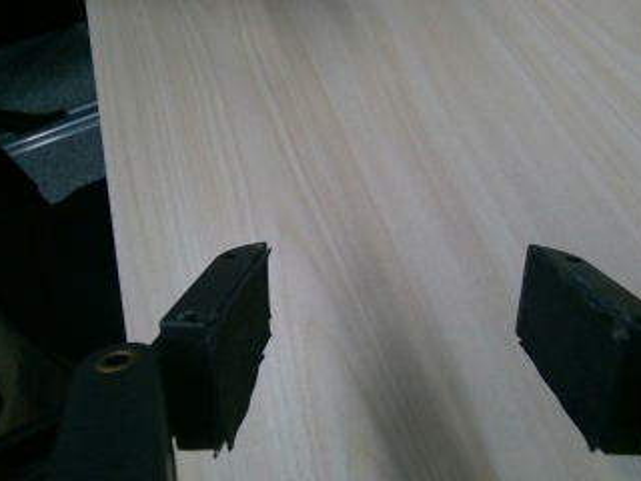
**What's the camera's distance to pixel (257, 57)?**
21.8 centimeters

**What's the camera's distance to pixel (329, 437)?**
14.1 centimeters

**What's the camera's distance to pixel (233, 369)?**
7.8 centimeters

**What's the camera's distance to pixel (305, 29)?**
21.9 centimeters

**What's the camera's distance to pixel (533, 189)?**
15.9 centimeters

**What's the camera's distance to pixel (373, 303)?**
15.5 centimeters

